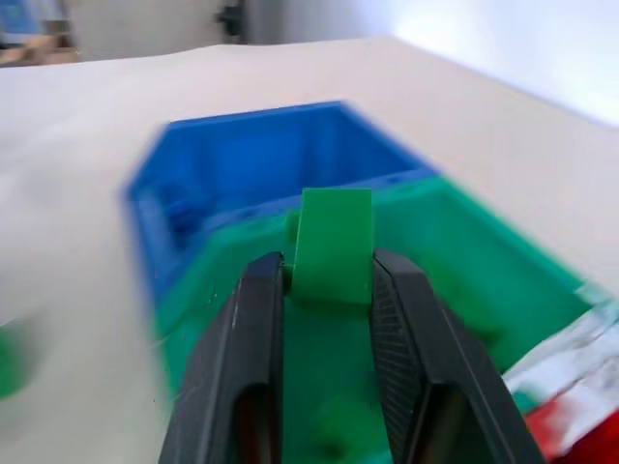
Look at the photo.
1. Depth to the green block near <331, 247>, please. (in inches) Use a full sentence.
In this image, the depth of the green block near <331, 247> is roughly 3.7 inches.
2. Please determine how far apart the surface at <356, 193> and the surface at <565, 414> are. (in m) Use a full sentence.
Measured point to point, the surface at <356, 193> and the surface at <565, 414> are 0.102 meters apart.
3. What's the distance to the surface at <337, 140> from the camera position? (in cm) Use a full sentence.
Looking through the camera, the surface at <337, 140> is about 30.9 centimeters away.
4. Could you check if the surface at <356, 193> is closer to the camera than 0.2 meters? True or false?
True
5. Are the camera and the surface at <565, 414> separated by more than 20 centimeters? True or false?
False
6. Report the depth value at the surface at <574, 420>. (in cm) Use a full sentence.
The depth of the surface at <574, 420> is 12.4 centimeters.
